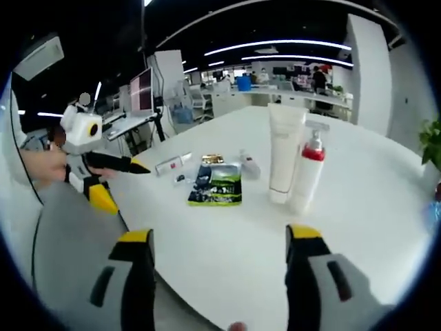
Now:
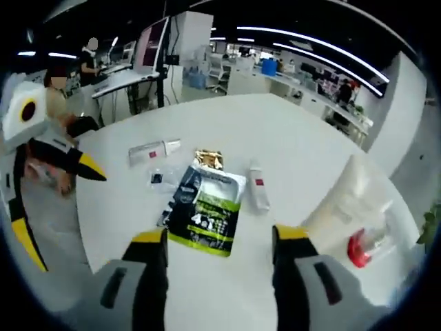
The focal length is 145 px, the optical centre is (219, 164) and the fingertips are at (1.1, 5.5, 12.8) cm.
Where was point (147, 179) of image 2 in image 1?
[173, 180]
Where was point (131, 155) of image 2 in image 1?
[158, 168]
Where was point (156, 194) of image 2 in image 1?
[182, 185]
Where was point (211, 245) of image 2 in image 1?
[227, 201]
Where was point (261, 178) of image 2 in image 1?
[250, 157]
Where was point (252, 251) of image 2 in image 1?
[256, 198]
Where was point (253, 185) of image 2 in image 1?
[245, 161]
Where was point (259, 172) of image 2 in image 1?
[247, 154]
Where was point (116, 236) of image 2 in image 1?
[160, 214]
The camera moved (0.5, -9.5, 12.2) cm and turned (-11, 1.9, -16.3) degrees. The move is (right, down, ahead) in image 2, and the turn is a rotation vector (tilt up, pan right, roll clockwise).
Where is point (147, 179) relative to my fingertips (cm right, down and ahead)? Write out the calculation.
In image 1: (173, 180)
Lens distortion: small
Corrected for the turn = (173, 180) rotated by (11, -1.9, 16.3) degrees = (169, 138)
Shift in y = 138 − 179 = -41 px
Pixels from centre = 138 − 164 = -26 px
Depth = (focal length × move down − pixels from centre × move ahead) / shift = (145 × (-9.5) − (-26) × 12.2) / (-41) = (-1377.5 − (-317.2)) / (-41) = -1060.3 / (-41) = 25.9 cm
Right of the camera ≈ -14.2 cm
Down from the camera ≈ 3.0 cm
Offset = (right, down, depth) − fingertips = (-14.2, 3.0, 25.9) − (1.1, 5.5, 12.8) = (-15.3, -2.5, 13.1) cm
Is that point where the fingertips would close? no
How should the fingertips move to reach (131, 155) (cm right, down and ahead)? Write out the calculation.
In image 1: (158, 168)
Lens distortion: large, but it mostly cancels out here
Corrected for the turn = (158, 168) rotated by (11, -1.9, 16.3) degrees = (156, 121)
Shift in y = 121 − 155 = -34 px
Pixels from centre = 121 − 164 = -43 px
Depth = (focal length × move down − pixels from centre × move ahead) / shift = (145 × (-9.5) − (-43) × 12.2) / (-34) = (-1377.5 − (-524.6)) / (-34) = -852.9 / (-34) = 25.1 cm
Right of the camera ≈ -17.4 cm
Down from the camera ≈ -1.8 cm
Offset = (right, down, depth) − fingertips = (-17.4, -1.8, 25.1) − (1.1, 5.5, 12.8) = (-18.5, -7.3, 12.3) cm
Is that point where the fingertips would close? no
